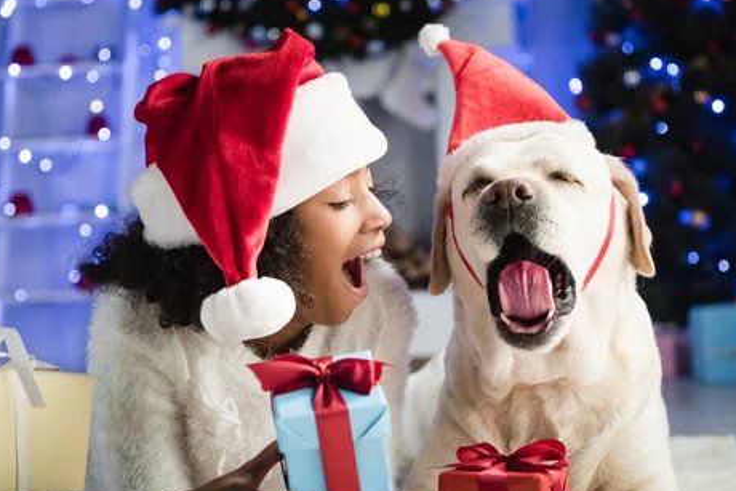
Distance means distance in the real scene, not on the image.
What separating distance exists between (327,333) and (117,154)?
4304 millimetres

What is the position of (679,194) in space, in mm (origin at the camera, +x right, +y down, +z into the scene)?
(1545, -255, 4450)

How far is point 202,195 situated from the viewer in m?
1.24

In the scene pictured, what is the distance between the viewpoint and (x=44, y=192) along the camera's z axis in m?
5.59

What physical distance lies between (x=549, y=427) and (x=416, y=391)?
0.81 meters

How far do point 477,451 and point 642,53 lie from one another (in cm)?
393

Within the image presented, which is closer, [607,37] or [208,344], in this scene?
[208,344]

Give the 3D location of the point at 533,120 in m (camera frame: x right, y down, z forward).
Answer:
(0.30, -0.23, 1.61)

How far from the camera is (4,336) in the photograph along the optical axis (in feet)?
4.16

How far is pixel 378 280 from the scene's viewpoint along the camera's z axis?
64.6 inches

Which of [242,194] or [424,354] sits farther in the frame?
[424,354]

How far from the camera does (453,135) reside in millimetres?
1617

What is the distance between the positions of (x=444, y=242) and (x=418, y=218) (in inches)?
145

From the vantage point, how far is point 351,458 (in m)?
1.02

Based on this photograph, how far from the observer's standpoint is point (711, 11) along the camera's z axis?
4.58 metres

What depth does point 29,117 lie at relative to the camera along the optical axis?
222 inches

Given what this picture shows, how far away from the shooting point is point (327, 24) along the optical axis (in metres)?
5.01

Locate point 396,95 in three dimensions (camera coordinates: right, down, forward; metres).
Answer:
(0.16, -0.87, 5.12)

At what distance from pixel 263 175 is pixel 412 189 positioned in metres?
4.01

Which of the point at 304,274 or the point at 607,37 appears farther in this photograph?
the point at 607,37

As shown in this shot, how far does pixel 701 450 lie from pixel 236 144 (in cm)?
155
